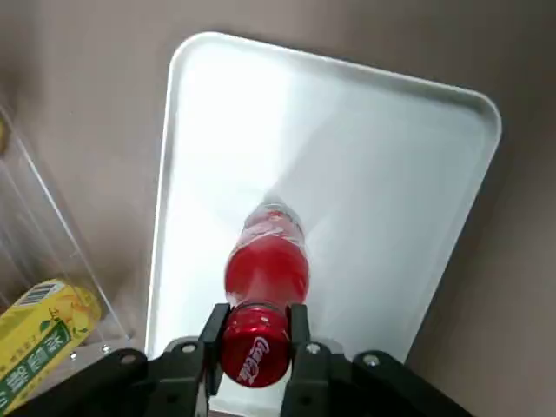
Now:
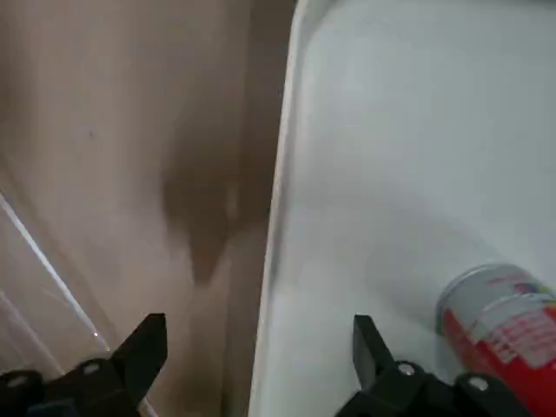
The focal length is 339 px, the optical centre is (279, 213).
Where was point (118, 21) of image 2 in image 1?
[90, 58]
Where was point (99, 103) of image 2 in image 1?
[78, 98]
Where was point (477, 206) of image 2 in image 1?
[272, 169]
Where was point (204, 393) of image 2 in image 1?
[128, 274]
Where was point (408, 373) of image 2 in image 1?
on the gripper
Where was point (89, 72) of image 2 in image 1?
[73, 82]
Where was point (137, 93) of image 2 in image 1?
[98, 95]
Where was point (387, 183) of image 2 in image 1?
[224, 153]
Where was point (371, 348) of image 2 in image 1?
on the gripper
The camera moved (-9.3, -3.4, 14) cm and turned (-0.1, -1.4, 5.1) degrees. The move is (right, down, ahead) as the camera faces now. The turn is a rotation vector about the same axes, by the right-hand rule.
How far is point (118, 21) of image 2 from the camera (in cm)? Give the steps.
Match in image 1: (90, 58)
Lens distortion: small
Corrected for the turn = (90, 58) rotated by (0.1, 1.4, -5.1) degrees = (88, 76)
Shift in y = 76 - 21 = 55 px
Pixels from centre = 76 - 213 = -137 px
Depth = (focal length · move down - pixels from centre · move ahead) / shift = (339 · (-3.4) - (-137) · 14) / 55 = (-1152.6 - (-1918)) / 55 = 765.4 / 55 = 13.9 cm
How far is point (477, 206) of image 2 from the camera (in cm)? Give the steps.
Match in image 1: (272, 169)
Lens distortion: small
Corrected for the turn = (272, 169) rotated by (0.1, 1.4, -5.1) degrees = (276, 169)
Shift in x = 276 - 477 = -201 px
Pixels from centre = 276 - 279 = -3 px
Depth = (focal length · move right - pixels from centre · move ahead) / shift = (339 · (-9.3) - (-3) · 14) / (-201) = (-3152.7 - (-42)) / (-201) = -3110.7 / (-201) = 15.5 cm
